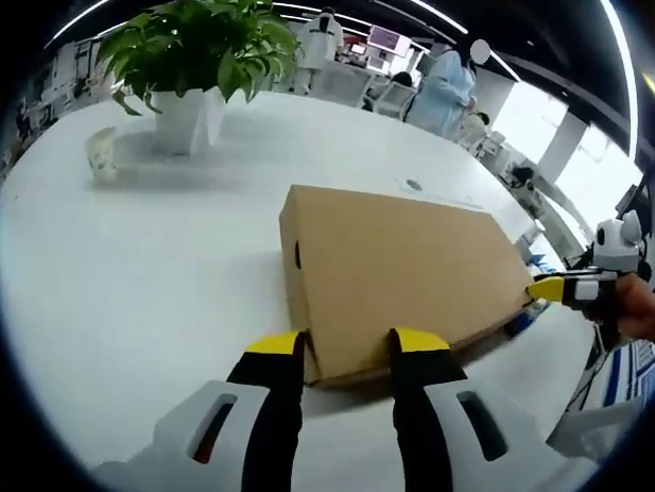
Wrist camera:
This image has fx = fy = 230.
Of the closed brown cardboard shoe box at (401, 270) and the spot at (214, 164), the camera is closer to the closed brown cardboard shoe box at (401, 270).
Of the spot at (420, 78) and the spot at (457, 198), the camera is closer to the spot at (457, 198).
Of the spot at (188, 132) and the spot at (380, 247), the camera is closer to the spot at (380, 247).
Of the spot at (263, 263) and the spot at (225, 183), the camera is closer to the spot at (263, 263).
